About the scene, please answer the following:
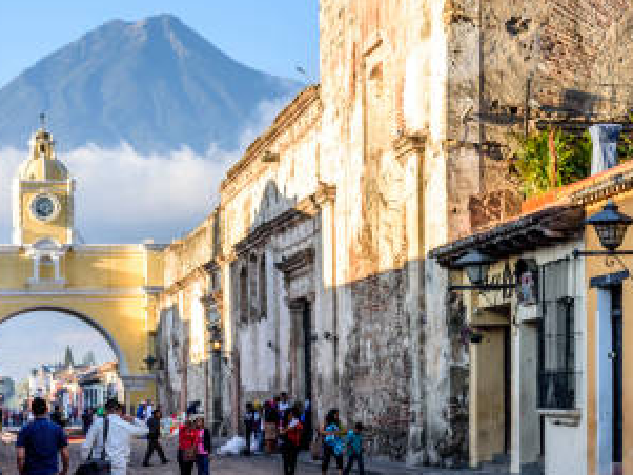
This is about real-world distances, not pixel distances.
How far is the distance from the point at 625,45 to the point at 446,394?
6186 mm

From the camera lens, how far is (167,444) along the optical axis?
48654 mm

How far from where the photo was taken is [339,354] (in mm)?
34252

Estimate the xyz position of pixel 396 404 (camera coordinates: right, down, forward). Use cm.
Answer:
(139, 291, 2971)

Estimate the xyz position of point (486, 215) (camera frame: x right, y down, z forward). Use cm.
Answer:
(268, -35, 2670)

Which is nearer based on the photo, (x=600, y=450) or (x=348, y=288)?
(x=600, y=450)

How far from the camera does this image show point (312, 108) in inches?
1487

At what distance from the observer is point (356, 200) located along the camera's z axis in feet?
106

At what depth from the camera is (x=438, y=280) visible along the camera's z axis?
2725cm

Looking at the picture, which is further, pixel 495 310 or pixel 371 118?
pixel 371 118

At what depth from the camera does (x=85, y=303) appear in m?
73.7

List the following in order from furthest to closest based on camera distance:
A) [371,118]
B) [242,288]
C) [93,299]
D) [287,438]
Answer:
1. [93,299]
2. [242,288]
3. [371,118]
4. [287,438]

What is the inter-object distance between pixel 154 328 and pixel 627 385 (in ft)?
179

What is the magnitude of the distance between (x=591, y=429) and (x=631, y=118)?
23.7ft

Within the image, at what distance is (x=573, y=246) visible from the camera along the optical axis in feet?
70.0

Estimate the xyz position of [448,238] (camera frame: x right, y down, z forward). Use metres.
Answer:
(2.08, 0.02, 26.70)

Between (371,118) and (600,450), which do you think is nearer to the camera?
(600,450)

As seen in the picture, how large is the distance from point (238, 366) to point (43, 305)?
26.8 metres

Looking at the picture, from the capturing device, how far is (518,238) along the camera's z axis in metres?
22.5

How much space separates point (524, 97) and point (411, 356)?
4.88 meters

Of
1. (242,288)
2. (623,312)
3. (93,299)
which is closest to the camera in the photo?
(623,312)

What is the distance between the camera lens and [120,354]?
7327 cm

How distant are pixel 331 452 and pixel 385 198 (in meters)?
6.91
